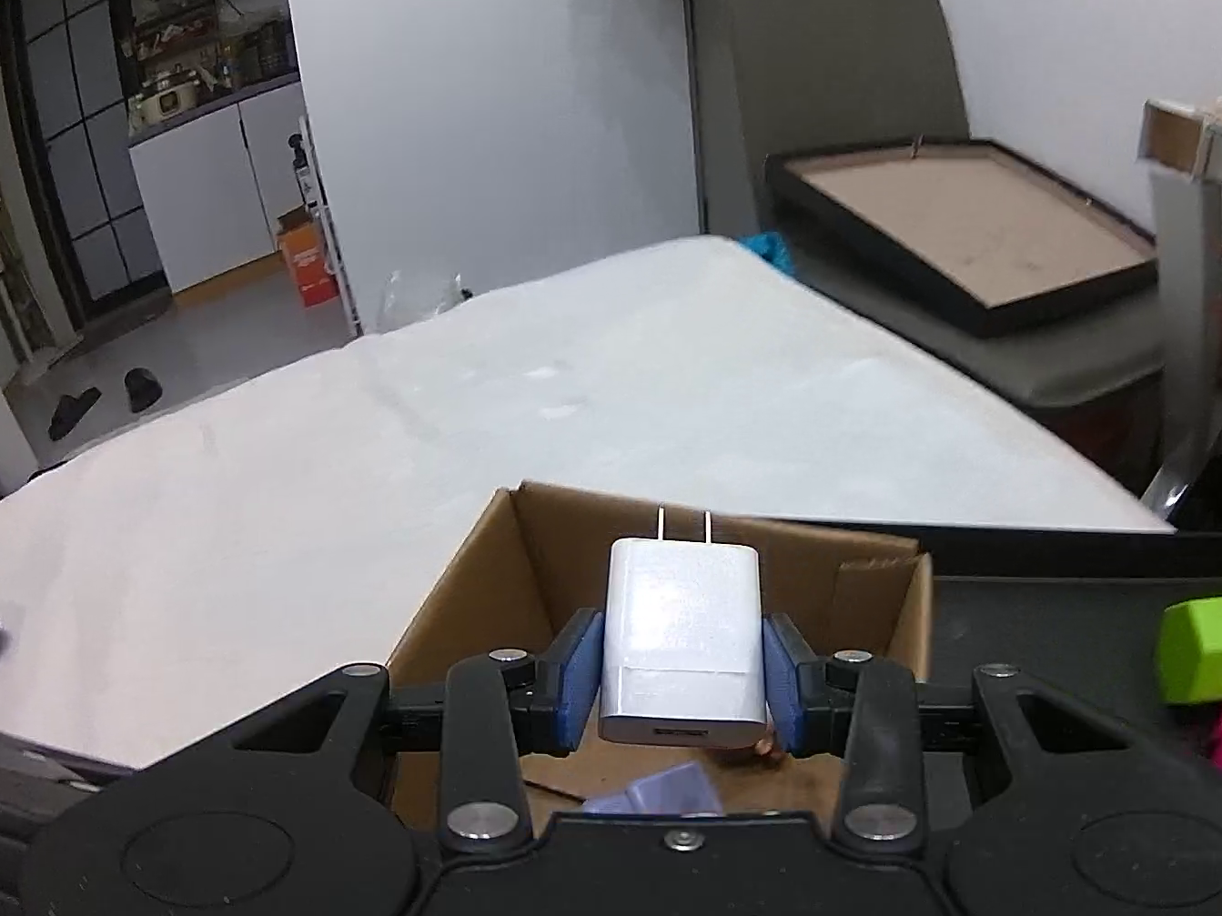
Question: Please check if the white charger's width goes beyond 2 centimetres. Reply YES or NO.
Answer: YES.

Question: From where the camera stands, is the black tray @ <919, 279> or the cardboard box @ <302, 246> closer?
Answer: The black tray.

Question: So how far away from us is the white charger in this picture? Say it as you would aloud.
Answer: Thirteen centimetres.

